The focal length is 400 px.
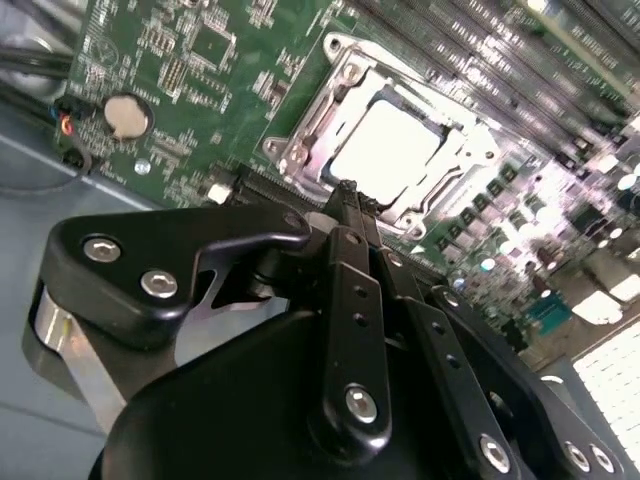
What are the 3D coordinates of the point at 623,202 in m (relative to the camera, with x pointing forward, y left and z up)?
(0.212, -0.165, 0.019)

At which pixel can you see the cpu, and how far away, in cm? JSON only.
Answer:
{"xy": [385, 151], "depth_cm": 19.1}

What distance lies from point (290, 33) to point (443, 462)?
16.7 centimetres

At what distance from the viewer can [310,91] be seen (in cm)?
18.4

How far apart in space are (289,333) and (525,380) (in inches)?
2.29

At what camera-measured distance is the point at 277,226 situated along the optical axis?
10.7 cm

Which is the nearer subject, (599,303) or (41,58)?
(41,58)

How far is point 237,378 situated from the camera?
0.07 metres

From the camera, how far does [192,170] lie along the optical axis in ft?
0.68

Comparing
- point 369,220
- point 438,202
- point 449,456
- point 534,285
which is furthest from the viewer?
point 534,285

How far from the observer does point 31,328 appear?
0.258 ft

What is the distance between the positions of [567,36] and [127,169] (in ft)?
0.71

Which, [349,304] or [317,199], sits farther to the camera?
[317,199]

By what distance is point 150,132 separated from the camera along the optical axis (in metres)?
0.20

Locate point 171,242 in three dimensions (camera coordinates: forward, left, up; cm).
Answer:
(8.3, 3.1, -0.1)

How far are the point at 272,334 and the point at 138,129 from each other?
6.04 inches

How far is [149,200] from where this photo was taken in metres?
0.22

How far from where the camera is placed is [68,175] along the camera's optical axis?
20.0 centimetres
